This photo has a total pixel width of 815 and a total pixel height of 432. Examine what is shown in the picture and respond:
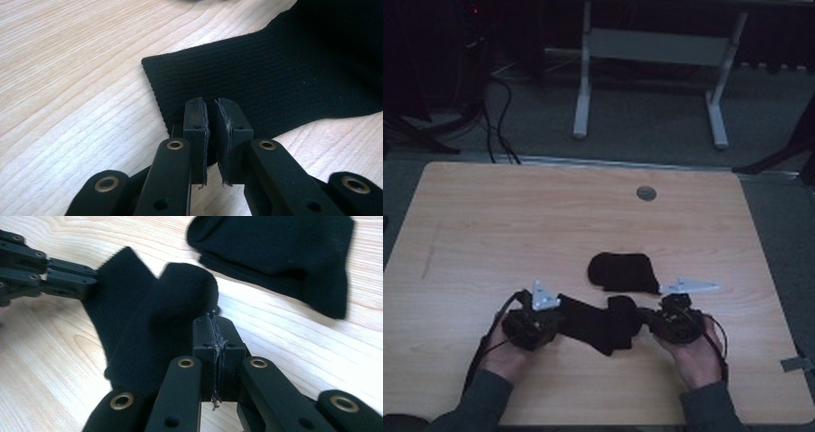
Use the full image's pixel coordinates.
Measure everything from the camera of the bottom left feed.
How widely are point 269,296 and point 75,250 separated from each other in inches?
9.39

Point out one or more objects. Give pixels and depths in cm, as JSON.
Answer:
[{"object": "folded sock", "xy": [280, 256], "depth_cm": 15.0}]

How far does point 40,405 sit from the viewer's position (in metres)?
0.159

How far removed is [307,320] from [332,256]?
4.5cm

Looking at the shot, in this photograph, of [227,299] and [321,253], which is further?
[227,299]

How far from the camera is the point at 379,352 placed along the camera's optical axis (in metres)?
0.118

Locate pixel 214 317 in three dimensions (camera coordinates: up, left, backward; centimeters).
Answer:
(0.4, -1.3, -10.8)

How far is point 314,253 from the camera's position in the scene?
13.3cm

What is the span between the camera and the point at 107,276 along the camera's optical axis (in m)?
0.204

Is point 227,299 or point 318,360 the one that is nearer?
point 318,360

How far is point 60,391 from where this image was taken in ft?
0.528

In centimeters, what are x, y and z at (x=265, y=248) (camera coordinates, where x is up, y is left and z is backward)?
(6.1, -6.0, -15.9)

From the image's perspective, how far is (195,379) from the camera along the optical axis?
2.49 inches

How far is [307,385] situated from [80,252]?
0.272 meters

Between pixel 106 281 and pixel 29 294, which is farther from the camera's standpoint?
pixel 106 281

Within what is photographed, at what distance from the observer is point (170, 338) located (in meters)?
0.146

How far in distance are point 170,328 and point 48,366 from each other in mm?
120

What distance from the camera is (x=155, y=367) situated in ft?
0.443
